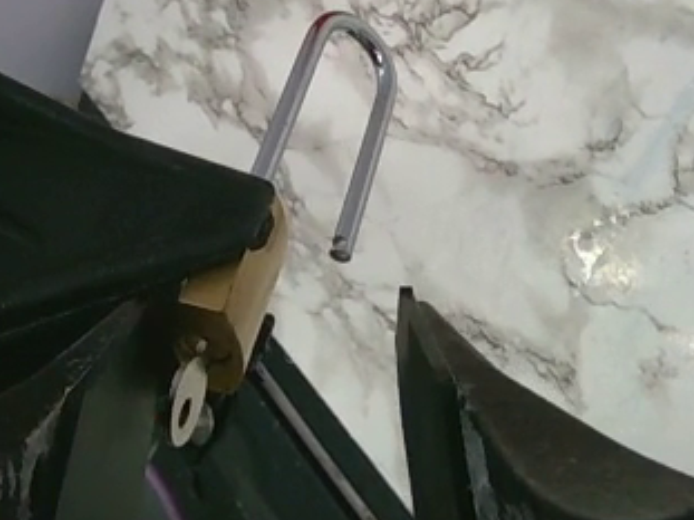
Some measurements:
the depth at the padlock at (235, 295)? around 0.136 metres
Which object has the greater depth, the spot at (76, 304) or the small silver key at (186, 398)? the small silver key at (186, 398)
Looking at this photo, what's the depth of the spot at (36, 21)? around 0.742 metres
